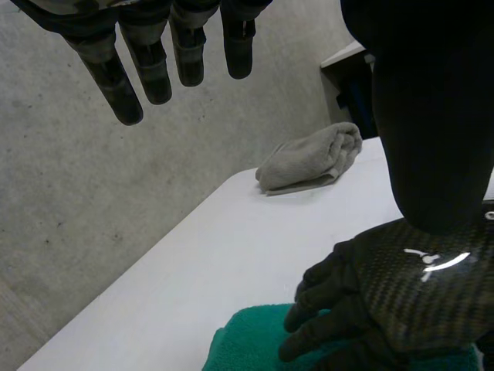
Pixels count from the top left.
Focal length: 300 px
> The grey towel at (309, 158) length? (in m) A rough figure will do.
0.24 metres
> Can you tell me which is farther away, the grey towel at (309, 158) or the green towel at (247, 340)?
the grey towel
